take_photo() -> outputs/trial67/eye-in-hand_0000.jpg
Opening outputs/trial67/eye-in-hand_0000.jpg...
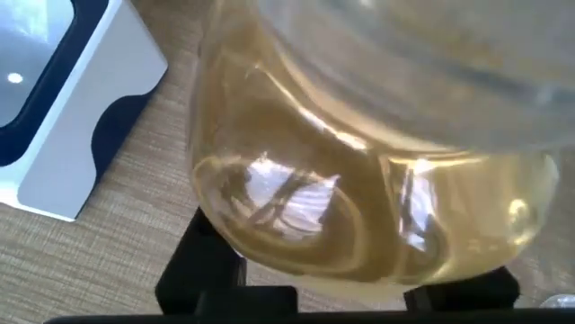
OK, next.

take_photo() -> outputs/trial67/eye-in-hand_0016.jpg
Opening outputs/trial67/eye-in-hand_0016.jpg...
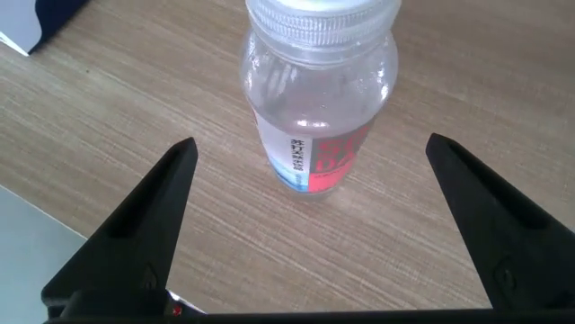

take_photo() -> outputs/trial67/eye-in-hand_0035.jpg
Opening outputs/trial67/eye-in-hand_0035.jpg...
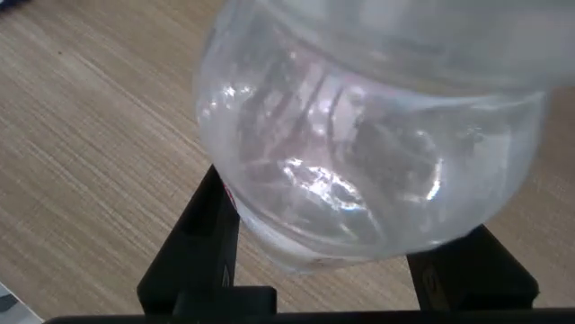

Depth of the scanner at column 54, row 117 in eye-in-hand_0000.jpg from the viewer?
About 113 mm
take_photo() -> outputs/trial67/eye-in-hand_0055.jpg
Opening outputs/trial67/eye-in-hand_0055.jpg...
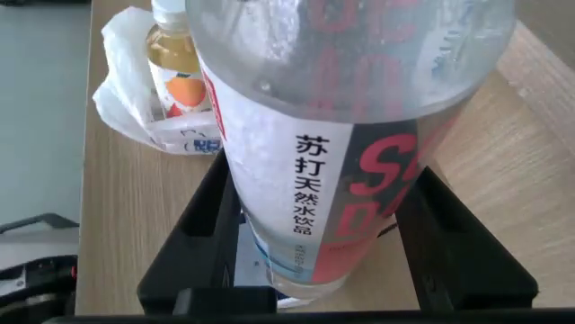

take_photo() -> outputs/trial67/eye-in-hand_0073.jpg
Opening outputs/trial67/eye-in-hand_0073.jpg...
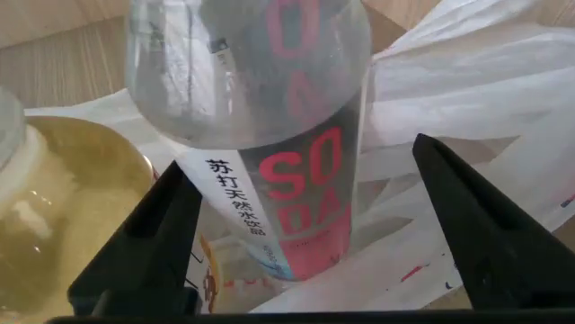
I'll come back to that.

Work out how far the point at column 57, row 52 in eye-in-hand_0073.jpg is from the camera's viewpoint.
About 366 mm
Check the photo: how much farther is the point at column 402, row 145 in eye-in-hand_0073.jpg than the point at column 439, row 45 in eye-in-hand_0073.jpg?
About 31 mm
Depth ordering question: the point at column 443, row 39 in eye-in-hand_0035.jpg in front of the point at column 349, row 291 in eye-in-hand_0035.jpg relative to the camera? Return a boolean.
False
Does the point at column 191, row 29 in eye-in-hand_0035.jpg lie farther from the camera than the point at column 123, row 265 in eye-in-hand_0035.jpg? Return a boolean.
True
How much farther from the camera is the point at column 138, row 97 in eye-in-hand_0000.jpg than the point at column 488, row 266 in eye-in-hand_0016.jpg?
76 mm
